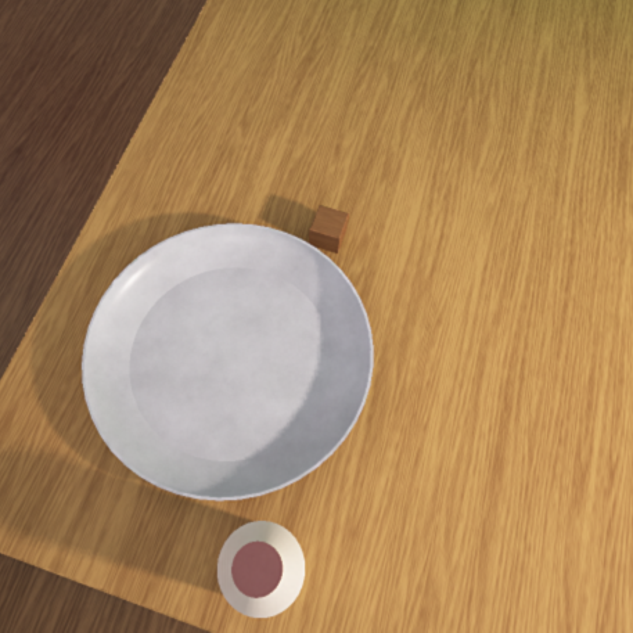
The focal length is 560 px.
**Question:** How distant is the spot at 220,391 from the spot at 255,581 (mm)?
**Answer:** about 211mm

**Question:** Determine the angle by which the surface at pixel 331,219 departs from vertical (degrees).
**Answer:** about 90°

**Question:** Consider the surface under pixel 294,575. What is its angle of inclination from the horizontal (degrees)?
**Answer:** about 61°

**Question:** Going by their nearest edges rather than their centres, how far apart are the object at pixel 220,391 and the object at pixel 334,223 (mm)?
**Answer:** about 13mm

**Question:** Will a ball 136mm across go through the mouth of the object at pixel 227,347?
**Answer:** yes

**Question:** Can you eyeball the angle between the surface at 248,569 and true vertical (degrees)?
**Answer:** about 90°

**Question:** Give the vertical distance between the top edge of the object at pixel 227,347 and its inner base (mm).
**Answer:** about 27mm

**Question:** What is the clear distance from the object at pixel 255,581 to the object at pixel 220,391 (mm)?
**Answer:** about 23mm

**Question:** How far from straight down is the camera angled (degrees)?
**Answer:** about 23°

